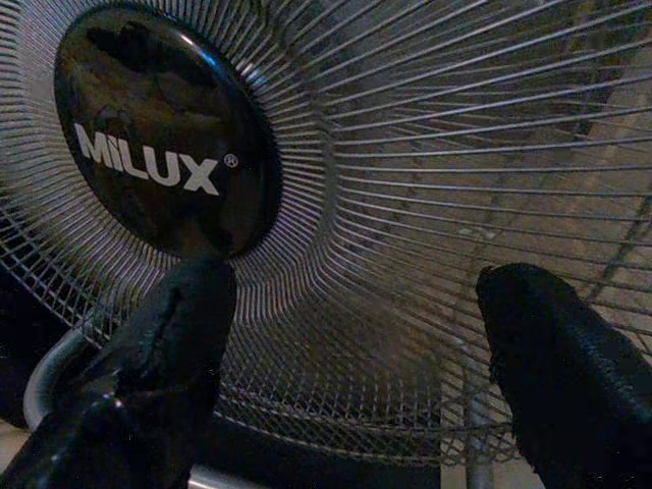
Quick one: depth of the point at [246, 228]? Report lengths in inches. 5.7
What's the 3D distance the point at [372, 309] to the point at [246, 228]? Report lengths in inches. 2.5
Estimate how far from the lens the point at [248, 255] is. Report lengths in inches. 6.4
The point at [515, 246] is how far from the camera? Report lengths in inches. 4.8
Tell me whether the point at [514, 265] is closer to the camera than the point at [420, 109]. Yep.
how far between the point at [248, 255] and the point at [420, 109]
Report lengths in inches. 3.4
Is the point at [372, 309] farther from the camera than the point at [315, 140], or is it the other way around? point at [372, 309]
